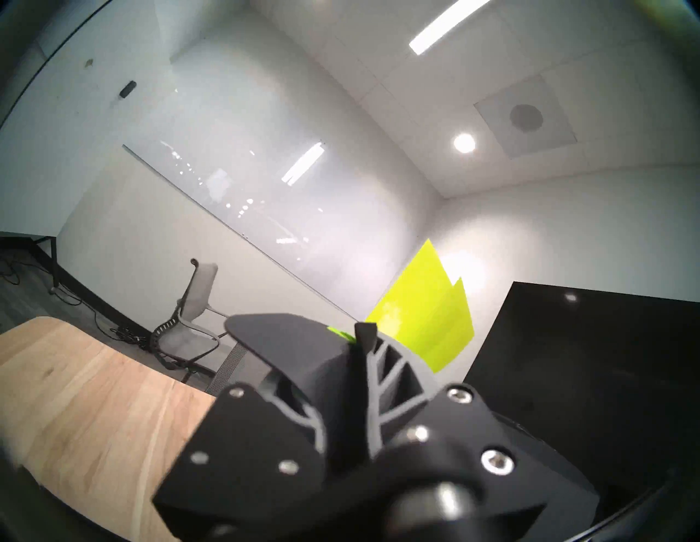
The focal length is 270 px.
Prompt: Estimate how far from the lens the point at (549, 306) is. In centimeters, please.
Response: around 132 centimeters

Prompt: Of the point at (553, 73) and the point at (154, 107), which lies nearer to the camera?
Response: the point at (553, 73)

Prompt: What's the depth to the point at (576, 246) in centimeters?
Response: around 151 centimeters

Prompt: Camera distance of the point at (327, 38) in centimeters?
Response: around 211 centimeters

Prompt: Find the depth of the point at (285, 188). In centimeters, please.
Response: around 241 centimeters

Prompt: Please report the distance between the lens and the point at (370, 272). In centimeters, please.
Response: around 283 centimeters

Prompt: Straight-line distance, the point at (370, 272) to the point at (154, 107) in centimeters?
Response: around 240 centimeters

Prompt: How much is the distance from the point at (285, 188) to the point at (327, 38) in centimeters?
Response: around 141 centimeters

